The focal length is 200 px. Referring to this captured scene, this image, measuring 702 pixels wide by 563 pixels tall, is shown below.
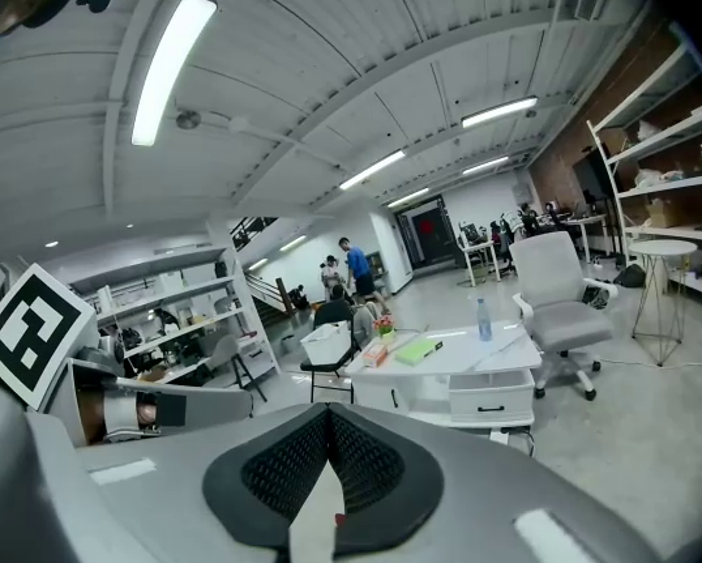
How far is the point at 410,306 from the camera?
3.69m

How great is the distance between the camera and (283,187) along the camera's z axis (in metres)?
3.44

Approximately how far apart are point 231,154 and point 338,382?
3.00m

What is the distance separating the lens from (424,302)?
363.2 cm

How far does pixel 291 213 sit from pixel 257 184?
1535 mm

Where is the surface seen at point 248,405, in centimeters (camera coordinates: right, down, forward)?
(-8.1, 9.9, 12.7)

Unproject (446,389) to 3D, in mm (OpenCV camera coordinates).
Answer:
(629, 671, 1095)

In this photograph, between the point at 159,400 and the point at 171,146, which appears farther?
the point at 171,146

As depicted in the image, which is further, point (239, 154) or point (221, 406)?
point (239, 154)

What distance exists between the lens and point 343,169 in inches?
140.41

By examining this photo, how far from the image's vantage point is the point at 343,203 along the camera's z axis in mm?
5285

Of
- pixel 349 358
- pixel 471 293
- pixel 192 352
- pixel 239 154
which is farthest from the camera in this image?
pixel 471 293

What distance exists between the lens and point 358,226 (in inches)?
211.77

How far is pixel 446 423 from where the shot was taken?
826 mm

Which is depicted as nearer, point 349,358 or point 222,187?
point 349,358

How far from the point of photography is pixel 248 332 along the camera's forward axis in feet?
8.48

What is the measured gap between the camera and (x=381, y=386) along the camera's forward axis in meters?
1.00

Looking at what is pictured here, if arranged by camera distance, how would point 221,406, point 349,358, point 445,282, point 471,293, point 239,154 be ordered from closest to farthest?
point 221,406 < point 349,358 < point 239,154 < point 471,293 < point 445,282

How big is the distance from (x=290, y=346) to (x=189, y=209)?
2759mm

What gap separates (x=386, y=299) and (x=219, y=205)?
4.12m

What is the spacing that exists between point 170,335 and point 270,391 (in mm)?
1264

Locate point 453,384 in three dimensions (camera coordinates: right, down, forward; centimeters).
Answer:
(51.7, 49.1, 84.6)

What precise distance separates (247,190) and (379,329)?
9.390ft
